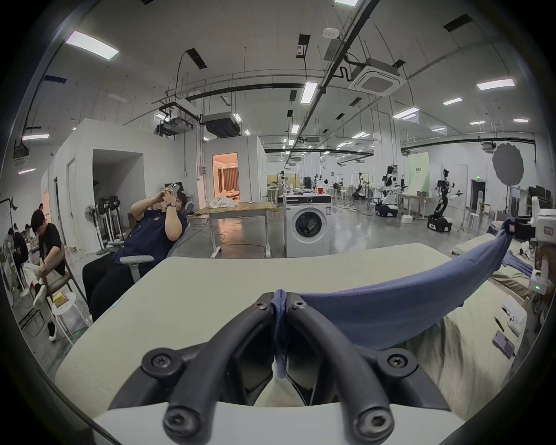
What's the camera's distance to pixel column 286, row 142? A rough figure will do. 8.3 m
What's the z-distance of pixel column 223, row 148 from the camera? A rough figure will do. 6.3 m
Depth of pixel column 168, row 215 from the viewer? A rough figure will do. 1.1 m
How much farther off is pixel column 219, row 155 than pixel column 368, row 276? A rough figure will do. 5.9 m
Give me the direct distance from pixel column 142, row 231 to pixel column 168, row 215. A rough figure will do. 0.3 m
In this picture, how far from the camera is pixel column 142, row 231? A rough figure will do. 1.0 m
